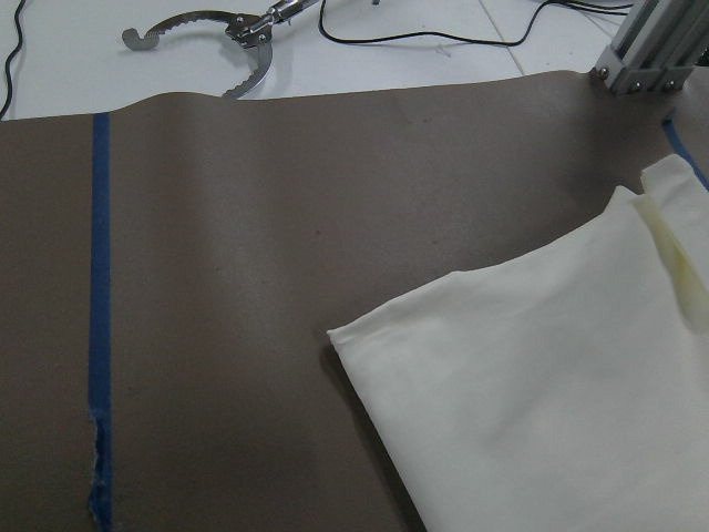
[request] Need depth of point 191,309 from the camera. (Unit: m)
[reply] 0.273 meters.
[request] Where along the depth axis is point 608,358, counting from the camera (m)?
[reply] 0.284 meters.
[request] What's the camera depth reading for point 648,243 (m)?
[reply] 0.322 meters.
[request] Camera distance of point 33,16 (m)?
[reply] 0.536 meters.
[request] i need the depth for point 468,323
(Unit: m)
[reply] 0.286 meters.
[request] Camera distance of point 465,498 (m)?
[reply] 0.238 meters.
